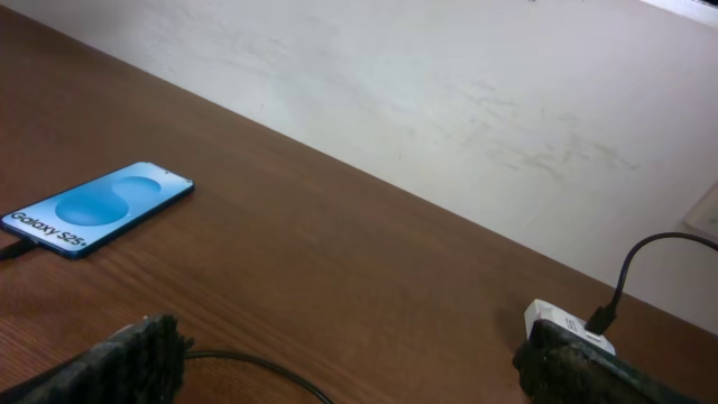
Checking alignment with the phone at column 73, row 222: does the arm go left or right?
left
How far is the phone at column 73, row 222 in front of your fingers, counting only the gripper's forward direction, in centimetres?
20.3
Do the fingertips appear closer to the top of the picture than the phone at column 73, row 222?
no
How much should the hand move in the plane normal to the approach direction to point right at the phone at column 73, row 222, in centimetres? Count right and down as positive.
(-24.6, 7.6)
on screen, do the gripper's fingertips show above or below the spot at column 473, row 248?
below
